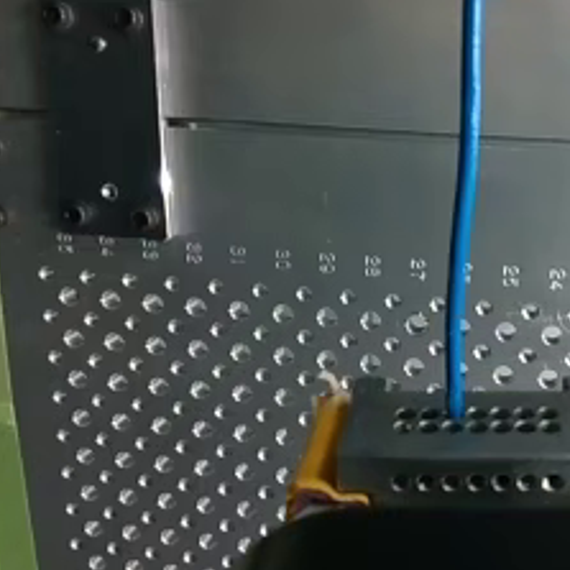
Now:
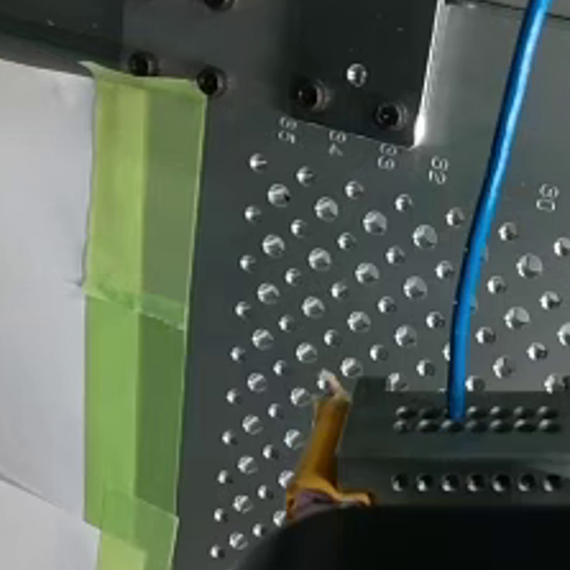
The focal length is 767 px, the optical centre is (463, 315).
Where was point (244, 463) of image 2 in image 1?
[90, 528]
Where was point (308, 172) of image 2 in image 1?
[89, 273]
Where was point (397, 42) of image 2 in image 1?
[136, 162]
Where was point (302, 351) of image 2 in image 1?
[117, 421]
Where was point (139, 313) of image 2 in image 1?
out of view
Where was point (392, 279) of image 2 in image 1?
[177, 347]
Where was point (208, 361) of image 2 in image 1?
[39, 447]
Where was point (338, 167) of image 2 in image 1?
[112, 265]
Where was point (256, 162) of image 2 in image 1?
[45, 273]
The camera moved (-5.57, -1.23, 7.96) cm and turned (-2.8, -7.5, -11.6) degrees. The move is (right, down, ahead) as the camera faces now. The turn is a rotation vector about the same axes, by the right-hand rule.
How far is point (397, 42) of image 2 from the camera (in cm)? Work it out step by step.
Match in image 1: (136, 162)
Lens distortion: small
Without the rotation = (136, 162) rotated by (2.8, 7.5, 11.6) degrees = (284, 79)
Disparity in x = 284 - 397 = -113 px
Pixels from centre = 284 - 463 = -179 px
Depth = (focal length * move right - pixels from centre * move ahead) / disparity = (767 * (-5.57) - (-179) * 7.96) / (-113) = (-4272.19 - (-1424.84)) / (-113) = -2847.35 / (-113) = 25.2 cm
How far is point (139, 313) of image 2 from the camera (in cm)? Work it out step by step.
Match in image 1: out of view, so can't triangulate
Estimated depth ~ 32.8 cm
